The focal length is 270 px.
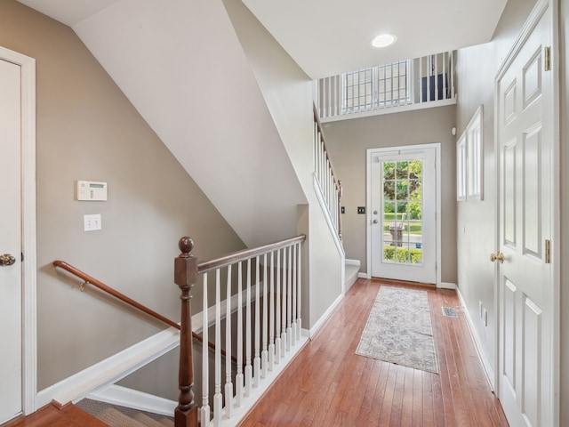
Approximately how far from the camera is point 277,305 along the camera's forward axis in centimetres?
223

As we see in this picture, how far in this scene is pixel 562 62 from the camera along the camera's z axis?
101 cm

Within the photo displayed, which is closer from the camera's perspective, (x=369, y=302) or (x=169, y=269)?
(x=169, y=269)

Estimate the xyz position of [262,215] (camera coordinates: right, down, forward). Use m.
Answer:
(-0.22, 0.02, 2.82)

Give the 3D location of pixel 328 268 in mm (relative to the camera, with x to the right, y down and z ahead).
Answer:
(508, 631, 3154)

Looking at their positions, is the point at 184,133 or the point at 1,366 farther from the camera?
the point at 184,133

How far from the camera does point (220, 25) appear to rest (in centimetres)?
149

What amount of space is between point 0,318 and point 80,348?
1.66 ft

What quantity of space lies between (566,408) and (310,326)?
1.87 meters

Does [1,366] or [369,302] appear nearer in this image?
[1,366]

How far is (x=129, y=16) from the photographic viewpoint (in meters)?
1.59

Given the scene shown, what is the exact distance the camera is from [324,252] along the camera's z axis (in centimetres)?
303

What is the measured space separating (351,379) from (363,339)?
63 cm

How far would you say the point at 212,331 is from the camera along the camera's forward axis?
10.2ft

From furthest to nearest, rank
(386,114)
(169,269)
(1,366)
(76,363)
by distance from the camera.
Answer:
(386,114) > (169,269) > (76,363) > (1,366)

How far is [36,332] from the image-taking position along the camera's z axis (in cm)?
164

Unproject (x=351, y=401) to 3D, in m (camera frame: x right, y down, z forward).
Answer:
(0.44, 1.23, 1.79)

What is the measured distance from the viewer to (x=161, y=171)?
2369mm

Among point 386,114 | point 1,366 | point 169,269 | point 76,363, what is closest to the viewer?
point 1,366

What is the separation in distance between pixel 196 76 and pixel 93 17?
2.32 ft

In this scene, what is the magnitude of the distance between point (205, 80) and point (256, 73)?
333mm

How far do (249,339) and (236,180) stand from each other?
1.31 meters

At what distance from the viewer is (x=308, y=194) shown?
254cm
